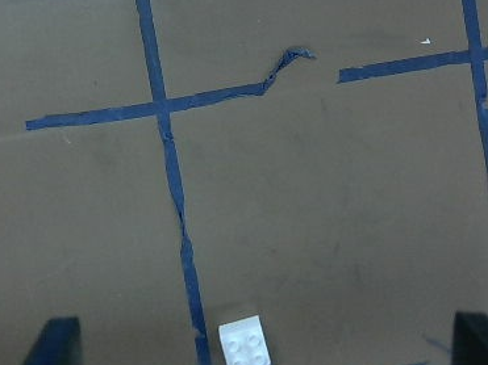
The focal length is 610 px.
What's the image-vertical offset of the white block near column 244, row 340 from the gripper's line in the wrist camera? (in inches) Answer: down: 5.5
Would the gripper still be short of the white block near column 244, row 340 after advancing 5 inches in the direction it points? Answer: yes
